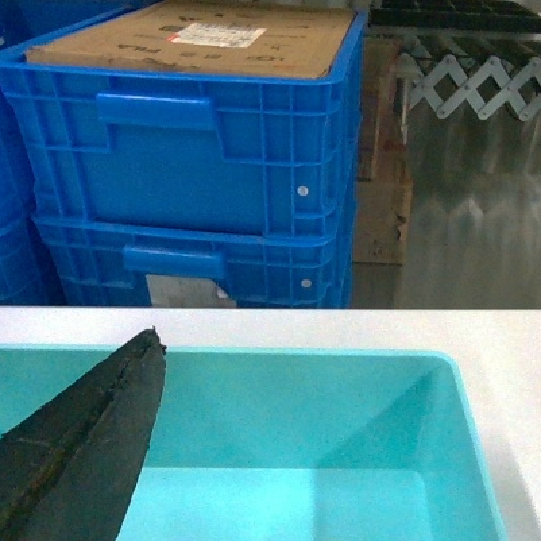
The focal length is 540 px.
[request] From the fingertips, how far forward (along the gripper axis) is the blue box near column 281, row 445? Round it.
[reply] 16 centimetres
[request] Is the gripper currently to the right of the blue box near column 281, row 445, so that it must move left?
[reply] Yes
